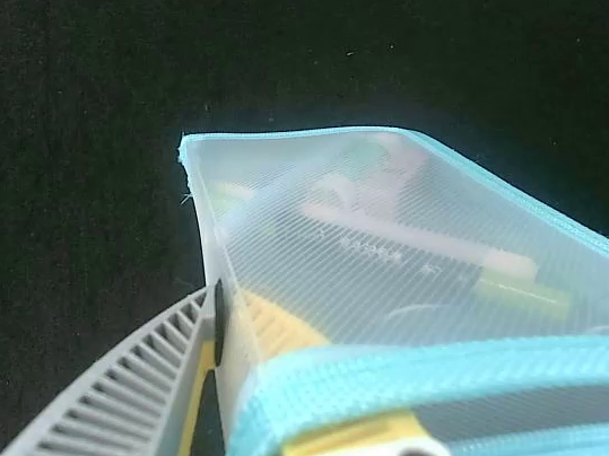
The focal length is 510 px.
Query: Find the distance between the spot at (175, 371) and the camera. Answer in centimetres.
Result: 10.3 cm
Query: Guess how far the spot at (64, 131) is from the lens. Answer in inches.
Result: 12.0 in
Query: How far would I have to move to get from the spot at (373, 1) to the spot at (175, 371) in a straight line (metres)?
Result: 0.295 m
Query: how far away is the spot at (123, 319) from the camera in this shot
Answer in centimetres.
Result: 28.2 cm
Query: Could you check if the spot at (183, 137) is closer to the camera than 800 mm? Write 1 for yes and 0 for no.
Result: 1
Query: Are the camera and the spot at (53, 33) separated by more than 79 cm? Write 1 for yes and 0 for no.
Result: 0
